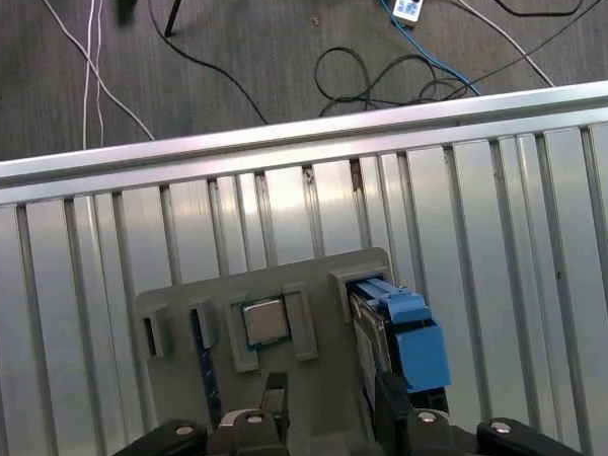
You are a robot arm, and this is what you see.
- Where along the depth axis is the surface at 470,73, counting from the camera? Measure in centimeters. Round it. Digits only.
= 120
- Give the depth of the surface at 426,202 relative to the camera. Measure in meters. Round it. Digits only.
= 0.34
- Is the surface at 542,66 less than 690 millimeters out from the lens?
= no
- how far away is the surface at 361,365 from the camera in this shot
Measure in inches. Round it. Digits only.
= 12
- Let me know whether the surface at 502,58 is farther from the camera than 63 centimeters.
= yes
